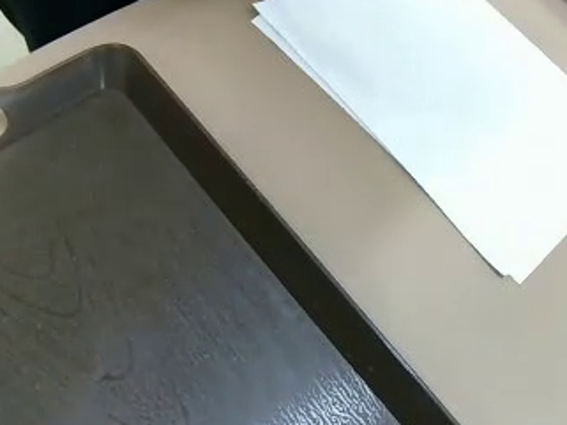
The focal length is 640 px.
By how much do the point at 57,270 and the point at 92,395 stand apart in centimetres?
8.2

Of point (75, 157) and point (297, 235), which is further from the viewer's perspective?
point (75, 157)

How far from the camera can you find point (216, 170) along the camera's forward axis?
0.413 meters

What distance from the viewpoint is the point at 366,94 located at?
19.34 inches

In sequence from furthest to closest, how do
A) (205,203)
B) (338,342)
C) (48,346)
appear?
(205,203)
(338,342)
(48,346)

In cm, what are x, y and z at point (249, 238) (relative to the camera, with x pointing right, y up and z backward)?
(-2.2, -1.7, -40.7)

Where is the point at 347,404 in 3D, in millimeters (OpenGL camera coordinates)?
(37, -115, -368)

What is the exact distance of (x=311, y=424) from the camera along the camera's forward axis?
0.359 metres

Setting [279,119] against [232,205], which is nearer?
[232,205]

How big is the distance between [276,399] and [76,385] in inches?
4.63

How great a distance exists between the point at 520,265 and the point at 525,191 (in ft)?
0.218

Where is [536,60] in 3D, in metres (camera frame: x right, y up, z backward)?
(0.231, 0.146, -0.551)

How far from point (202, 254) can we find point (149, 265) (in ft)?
0.112

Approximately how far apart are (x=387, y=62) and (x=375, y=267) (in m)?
0.186

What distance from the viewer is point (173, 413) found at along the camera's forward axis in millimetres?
349

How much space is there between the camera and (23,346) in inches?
13.88

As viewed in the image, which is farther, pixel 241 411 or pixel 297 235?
pixel 297 235

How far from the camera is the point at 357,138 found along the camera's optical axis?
469 mm

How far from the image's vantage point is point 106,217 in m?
0.402

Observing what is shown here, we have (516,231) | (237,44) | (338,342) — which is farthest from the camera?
(237,44)

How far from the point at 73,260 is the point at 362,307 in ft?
0.612

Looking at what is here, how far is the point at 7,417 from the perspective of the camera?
1.085ft

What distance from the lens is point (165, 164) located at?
1.400 ft
